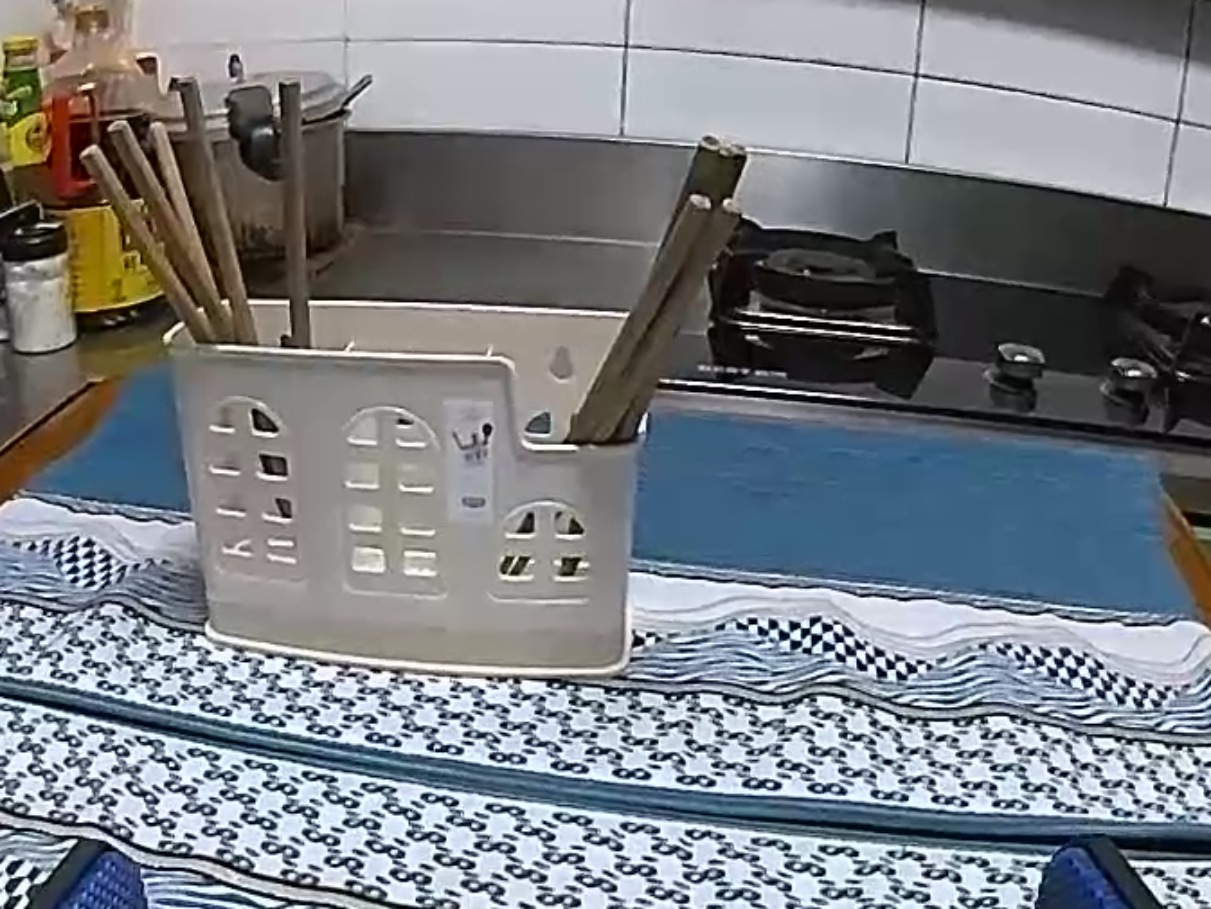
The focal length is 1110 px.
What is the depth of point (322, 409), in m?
0.419
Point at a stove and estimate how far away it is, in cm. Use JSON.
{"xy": [821, 317], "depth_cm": 96.7}
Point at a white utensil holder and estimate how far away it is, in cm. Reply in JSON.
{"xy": [391, 495], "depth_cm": 43.4}
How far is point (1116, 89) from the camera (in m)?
1.099
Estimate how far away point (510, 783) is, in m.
0.414
